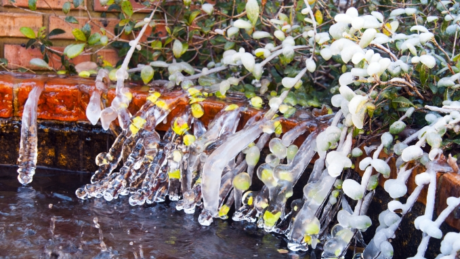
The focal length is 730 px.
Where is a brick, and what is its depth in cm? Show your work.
Location: (30, 53)
Opposite edges: (3, 54), (89, 60)
Span in the image = √((89 - 3)² + (60 - 54)²) = 86 px
Physical span ≈ 19.6 cm
Distance = focal length × physical span / span in the image = 730 × 19.6 / 86 = 166.4 cm
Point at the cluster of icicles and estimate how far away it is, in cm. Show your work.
Location: (224, 167)
Opposite edges: (98, 154), (338, 181)
Span in the image = √((338 - 98)² + (181 - 154)²) = 242 px
Physical span ≈ 42.8 cm
Distance = focal length × physical span / span in the image = 730 × 42.8 / 242 = 129.1 cm
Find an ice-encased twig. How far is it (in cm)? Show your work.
Location: (219, 166)
Opposite edges: (199, 222), (263, 118)
Span in the image = √((263 - 199)² + (222 - 118)²) = 122 px
Physical span ≈ 20.1 cm
Distance = focal length × physical span / span in the image = 730 × 20.1 / 122 = 120.3 cm
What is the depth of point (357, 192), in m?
1.072
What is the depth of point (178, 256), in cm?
114.5
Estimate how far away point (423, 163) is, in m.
1.077
